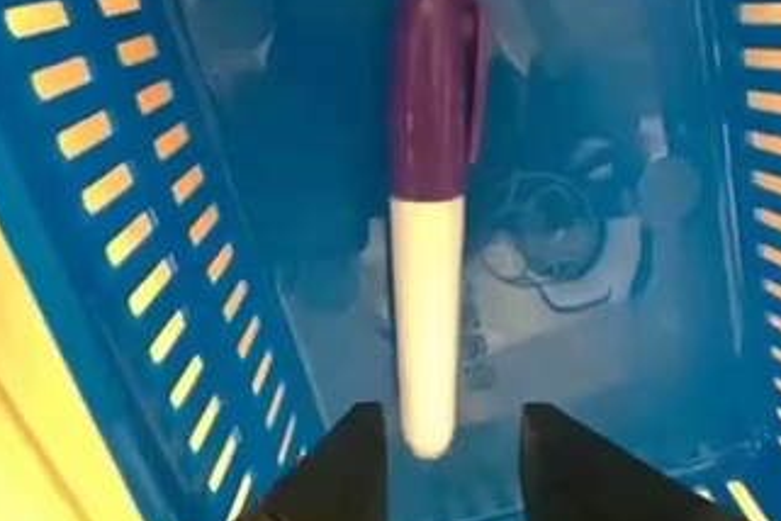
Prompt: In the end effector's frame, what displacement reaches the blue basket at (772,181)?
Response: Right: 5.6 cm, up: 2.7 cm and forward: 3.5 cm

Prompt: If we only count the gripper's forward direction, how far is the purple cap at (441,37) from the fingertips?
Response: 3.4 cm

Prompt: Before approaching the purple cap at (441,37), how far must I move horizontally and vertically to be lined up?
Response: Left: 0.0 cm and up: 5.0 cm

